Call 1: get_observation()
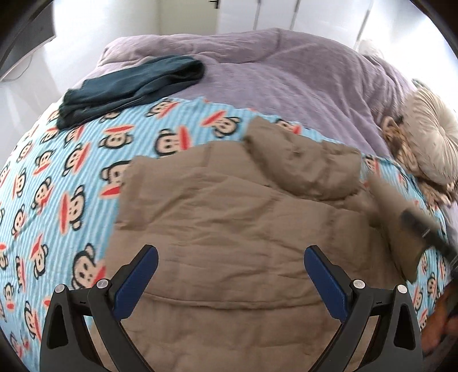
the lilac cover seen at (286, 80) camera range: 51.0 cm.
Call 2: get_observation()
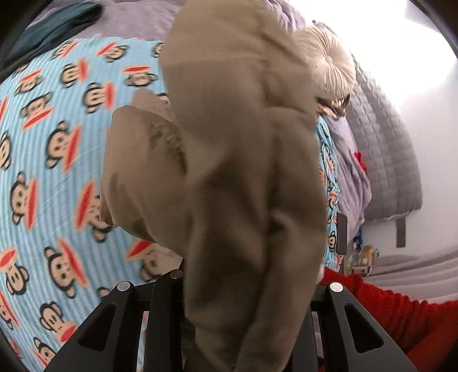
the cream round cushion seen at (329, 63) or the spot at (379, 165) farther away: The spot at (379, 165).
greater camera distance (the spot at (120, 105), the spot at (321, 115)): The spot at (321, 115).
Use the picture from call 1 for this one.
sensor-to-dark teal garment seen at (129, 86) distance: 34.4 cm.
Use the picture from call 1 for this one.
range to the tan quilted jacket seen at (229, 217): 20.4 cm.
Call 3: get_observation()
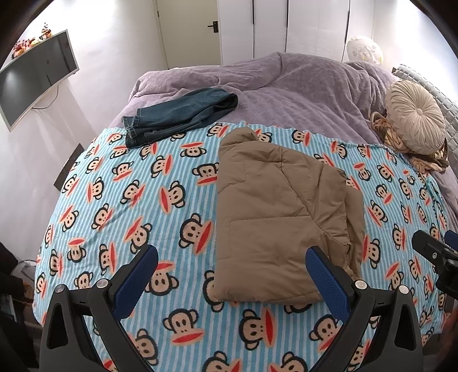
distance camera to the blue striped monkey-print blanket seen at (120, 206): 39.7 cm.
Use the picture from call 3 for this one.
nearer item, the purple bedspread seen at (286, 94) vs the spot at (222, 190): The spot at (222, 190).
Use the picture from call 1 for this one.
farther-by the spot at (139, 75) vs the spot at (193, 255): 19.0 cm.
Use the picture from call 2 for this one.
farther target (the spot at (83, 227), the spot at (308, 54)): The spot at (308, 54).
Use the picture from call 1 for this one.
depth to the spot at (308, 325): 15.8 cm.
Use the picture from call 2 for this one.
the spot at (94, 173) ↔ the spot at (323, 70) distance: 81.7 cm.
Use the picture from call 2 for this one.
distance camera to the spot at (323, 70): 51.3 cm.
